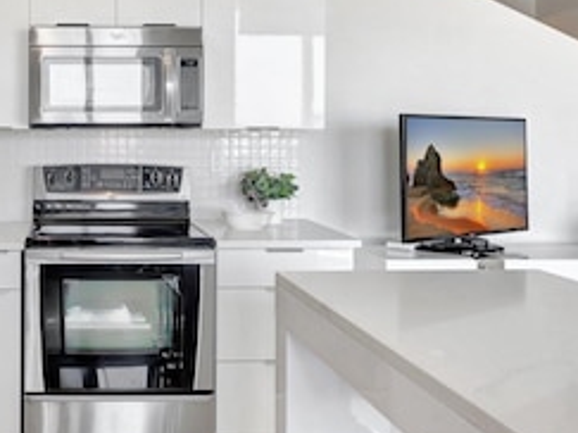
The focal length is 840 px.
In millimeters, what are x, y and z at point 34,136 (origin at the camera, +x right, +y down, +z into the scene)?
(-1157, -358, 3691)

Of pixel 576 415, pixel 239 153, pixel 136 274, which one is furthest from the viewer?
pixel 239 153

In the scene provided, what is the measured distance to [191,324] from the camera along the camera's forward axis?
3.27 metres

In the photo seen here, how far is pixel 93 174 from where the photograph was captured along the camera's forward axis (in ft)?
11.9

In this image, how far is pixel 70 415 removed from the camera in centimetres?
318

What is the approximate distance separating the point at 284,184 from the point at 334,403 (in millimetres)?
1681

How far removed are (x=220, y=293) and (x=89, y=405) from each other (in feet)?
2.17

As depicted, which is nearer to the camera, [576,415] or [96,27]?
[576,415]

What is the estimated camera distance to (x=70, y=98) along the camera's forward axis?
131 inches

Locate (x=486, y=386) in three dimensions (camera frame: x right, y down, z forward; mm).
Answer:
(298, 264, 1465)

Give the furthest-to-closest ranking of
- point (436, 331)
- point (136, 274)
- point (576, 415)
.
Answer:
point (136, 274) > point (436, 331) > point (576, 415)

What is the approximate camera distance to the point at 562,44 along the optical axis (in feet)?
14.5

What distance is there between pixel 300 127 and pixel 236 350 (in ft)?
3.24

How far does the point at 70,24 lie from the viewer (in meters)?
3.32

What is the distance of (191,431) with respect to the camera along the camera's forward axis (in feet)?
10.8

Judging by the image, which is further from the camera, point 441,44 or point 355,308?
point 441,44

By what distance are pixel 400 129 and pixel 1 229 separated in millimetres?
1759

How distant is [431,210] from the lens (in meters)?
3.89

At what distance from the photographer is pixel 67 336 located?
3.17 metres

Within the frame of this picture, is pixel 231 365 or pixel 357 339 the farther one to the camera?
pixel 231 365

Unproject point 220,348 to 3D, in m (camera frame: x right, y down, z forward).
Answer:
(-0.28, 0.51, 3.36)

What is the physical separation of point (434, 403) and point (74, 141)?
2.57m

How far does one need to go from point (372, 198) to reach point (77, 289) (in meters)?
1.62
